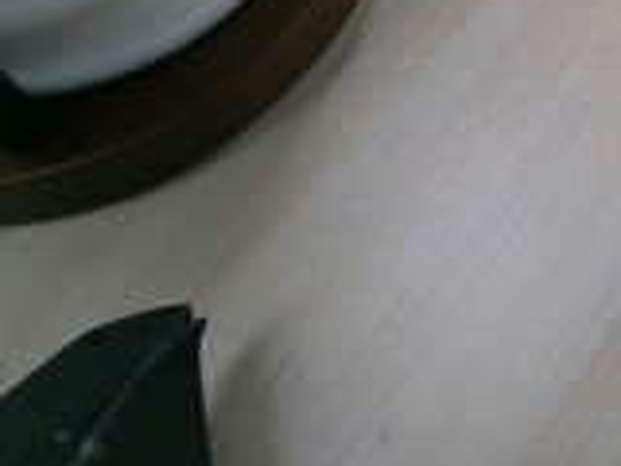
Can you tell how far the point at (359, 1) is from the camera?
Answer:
0.133 metres
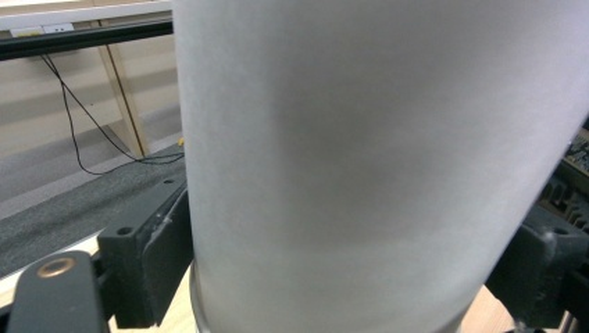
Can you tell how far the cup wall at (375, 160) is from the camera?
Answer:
0.044 metres
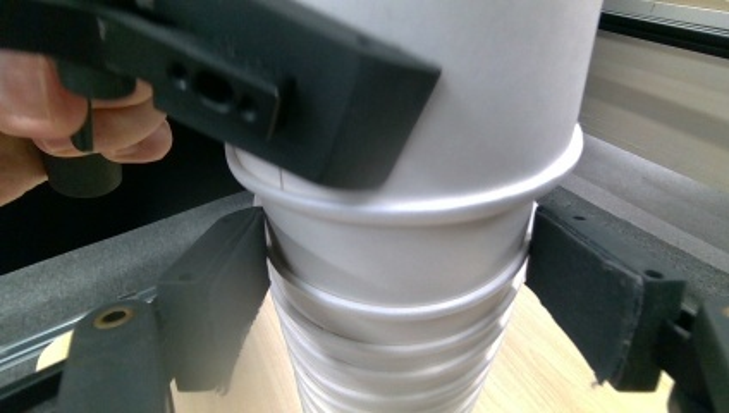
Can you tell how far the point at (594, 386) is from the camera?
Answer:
0.326 metres
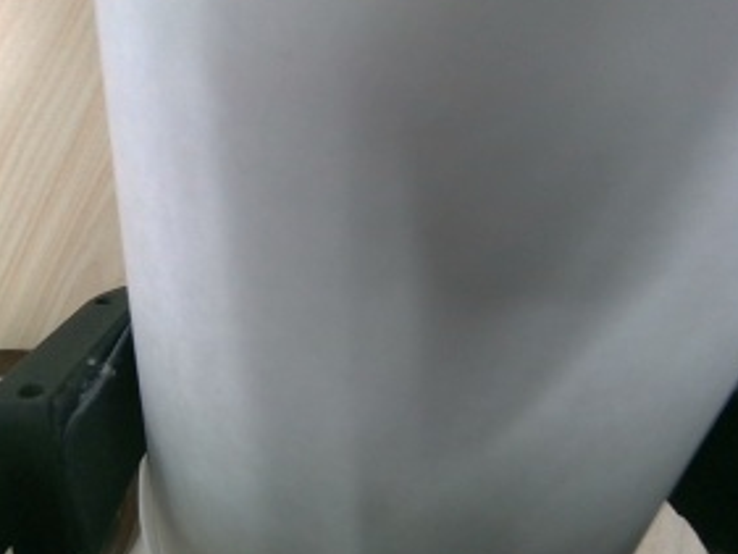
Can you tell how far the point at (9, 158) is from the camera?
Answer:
0.238 metres
